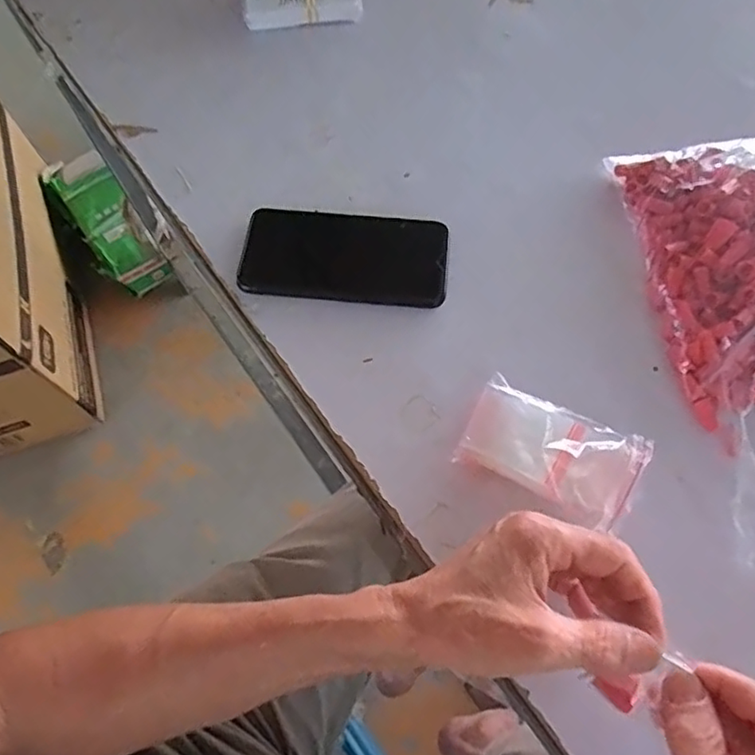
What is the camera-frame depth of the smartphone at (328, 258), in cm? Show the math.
Opposite edges: (242, 250), (447, 266)
Physical size across the line of sight ≈ 15.8 cm
Size in pixels = √((447 - 242)² + (266 - 250)²) = 206 px
Focal length ≈ 610 px
Distance = focal length × physical size / size in pixels = 610 × 15.8 / 206 = 46.8 cm
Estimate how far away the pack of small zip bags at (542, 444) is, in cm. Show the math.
Opposite edges: (470, 418), (633, 491)
Physical size across the line of sight ≈ 11.6 cm
Size in pixels = √((633 - 470)² + (491 - 418)²) = 179 px
Distance = focal length × physical size / size in pixels = 610 × 11.6 / 179 = 39.5 cm
